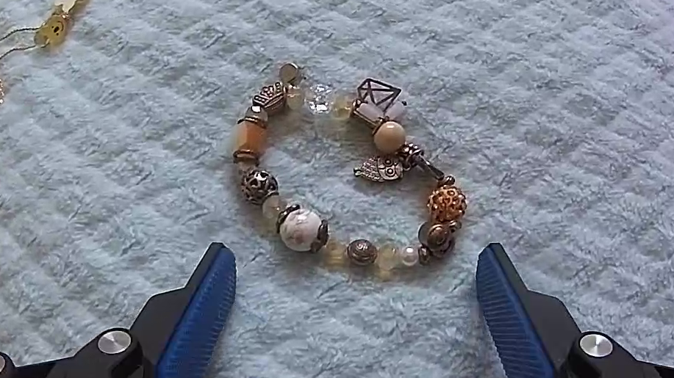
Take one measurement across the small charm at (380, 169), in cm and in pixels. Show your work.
True size ~ 1.4 cm
Opposite edges: (353, 169), (402, 169)
Apparent size = 402 - 353 = 49 px
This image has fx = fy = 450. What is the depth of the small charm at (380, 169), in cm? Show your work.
Distance from the camera = focal length * true size / apparent size = 450 * 1.4 / 49 = 12.9 cm
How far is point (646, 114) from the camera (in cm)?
14.4
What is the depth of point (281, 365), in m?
0.107
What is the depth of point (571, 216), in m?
0.127
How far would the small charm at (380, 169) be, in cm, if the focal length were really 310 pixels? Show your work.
Distance from the camera = focal length * true size / apparent size = 310 * 1.4 / 49 = 8.9 cm
